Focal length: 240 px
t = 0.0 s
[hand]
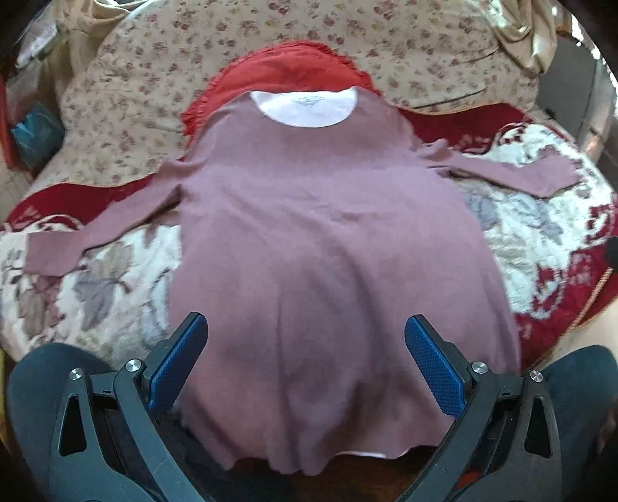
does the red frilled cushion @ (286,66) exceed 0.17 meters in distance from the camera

Yes.

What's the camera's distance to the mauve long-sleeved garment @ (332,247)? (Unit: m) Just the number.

0.231

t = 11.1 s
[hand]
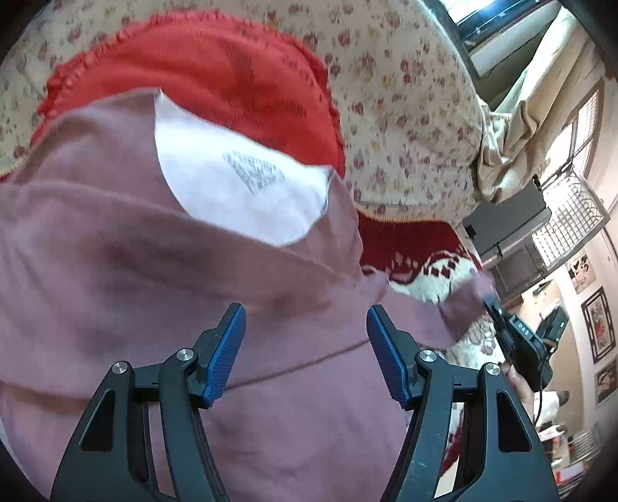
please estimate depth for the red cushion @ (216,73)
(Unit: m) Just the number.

0.152

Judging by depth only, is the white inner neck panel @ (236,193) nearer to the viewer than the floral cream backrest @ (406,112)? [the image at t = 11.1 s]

Yes.

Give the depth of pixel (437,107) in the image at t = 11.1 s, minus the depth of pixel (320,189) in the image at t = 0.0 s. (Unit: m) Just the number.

0.115

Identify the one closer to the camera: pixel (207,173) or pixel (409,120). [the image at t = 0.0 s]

pixel (207,173)

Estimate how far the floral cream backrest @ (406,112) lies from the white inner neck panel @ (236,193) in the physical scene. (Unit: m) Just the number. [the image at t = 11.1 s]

0.432

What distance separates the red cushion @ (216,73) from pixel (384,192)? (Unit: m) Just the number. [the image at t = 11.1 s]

0.378

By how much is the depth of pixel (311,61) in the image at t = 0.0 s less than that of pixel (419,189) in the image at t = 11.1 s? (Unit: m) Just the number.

0.167

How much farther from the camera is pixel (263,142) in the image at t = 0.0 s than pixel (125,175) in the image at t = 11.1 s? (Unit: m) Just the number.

0.210

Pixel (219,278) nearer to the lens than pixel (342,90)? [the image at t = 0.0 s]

Yes.

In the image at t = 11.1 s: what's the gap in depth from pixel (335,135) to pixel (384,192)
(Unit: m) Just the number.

0.177

